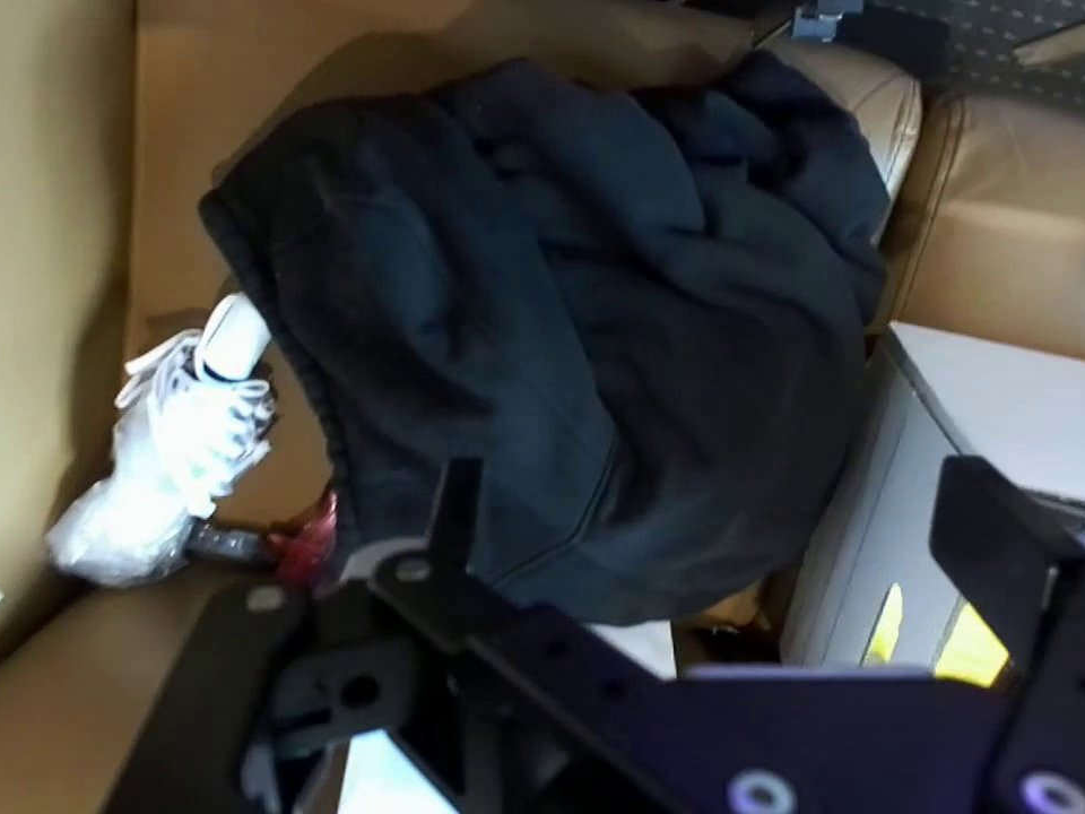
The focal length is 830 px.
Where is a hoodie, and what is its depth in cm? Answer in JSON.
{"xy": [556, 339], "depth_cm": 48.1}
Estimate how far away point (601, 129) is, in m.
0.47
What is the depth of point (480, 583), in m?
0.11
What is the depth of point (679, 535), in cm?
51.7
